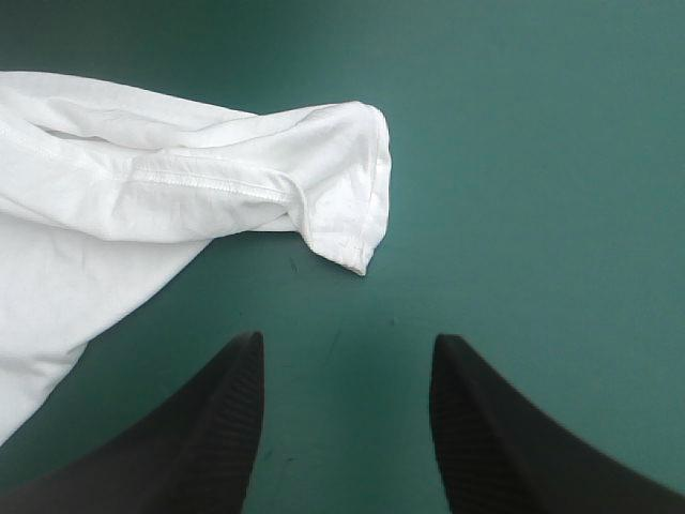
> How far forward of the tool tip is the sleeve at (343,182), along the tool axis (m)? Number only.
0.244
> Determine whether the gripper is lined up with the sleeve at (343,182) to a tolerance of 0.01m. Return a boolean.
false
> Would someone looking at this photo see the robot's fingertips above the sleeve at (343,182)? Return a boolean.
false
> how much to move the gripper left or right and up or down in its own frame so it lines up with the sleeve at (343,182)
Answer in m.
0.001 left / 0.022 down
